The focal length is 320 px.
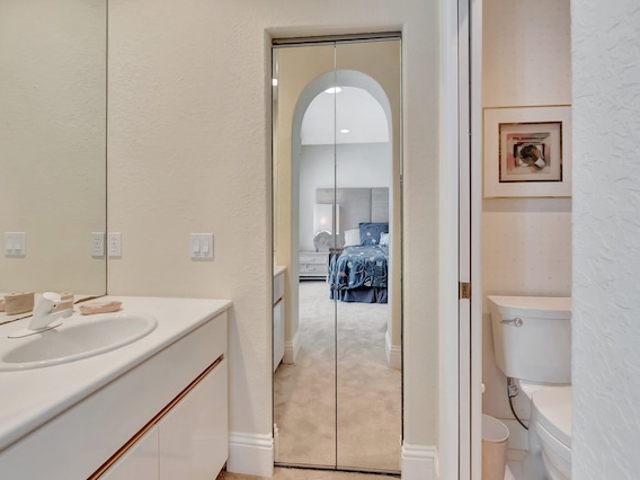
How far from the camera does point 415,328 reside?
152cm

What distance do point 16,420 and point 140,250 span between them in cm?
112

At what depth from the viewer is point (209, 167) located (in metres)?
1.63

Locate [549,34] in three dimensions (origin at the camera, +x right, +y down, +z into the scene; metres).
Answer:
(1.17, -1.05, 1.61)

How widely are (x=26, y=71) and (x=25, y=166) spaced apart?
393 millimetres

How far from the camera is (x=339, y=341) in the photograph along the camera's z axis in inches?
70.4

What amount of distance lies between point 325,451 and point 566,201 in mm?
1791

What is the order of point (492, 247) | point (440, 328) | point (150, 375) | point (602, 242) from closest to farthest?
point (602, 242) < point (150, 375) < point (440, 328) < point (492, 247)

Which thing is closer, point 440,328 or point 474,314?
point 474,314

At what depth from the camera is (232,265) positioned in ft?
5.35

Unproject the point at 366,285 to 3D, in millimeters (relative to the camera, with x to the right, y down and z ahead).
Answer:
(266, 256, 1804)

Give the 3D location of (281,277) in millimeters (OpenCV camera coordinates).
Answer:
(-212, 210, 1803)

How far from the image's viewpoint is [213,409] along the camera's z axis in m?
1.44

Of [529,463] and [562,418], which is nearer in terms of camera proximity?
[562,418]

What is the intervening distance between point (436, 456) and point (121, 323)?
59.1 inches

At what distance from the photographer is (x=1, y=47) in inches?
50.0

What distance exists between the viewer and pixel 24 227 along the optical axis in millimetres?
1410

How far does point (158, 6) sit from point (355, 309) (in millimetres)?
1874

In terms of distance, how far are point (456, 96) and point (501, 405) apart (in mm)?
1535

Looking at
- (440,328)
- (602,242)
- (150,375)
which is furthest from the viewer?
(440,328)

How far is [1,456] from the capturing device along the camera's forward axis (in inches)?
25.4

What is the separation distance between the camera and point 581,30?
34cm
